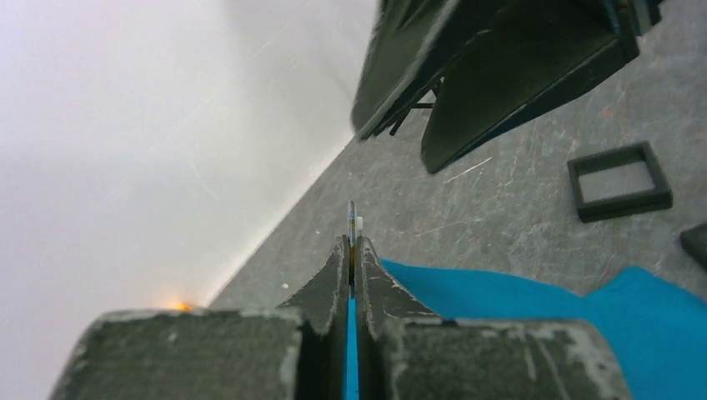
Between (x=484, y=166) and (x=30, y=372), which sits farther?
(x=30, y=372)

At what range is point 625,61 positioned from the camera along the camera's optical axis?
0.125 meters

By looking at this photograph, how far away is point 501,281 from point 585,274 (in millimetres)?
69

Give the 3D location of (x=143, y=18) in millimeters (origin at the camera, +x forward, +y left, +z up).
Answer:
(529, 320, 271)

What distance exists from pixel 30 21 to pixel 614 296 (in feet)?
2.362

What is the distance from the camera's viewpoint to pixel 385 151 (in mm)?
627

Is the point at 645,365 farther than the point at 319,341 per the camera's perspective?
Yes

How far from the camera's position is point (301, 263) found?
0.551 meters

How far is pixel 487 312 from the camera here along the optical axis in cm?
31.5

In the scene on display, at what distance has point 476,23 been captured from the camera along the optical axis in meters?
0.100

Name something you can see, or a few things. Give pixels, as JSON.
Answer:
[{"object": "brooch", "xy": [352, 219]}]

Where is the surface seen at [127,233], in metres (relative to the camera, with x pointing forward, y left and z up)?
(0.566, 0.368, -0.052)

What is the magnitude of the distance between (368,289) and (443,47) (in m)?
0.071

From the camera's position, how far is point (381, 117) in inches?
4.64

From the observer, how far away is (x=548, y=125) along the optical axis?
44.7cm

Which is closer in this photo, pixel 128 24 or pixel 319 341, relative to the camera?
pixel 319 341

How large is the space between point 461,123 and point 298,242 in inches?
18.88

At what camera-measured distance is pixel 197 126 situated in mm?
595
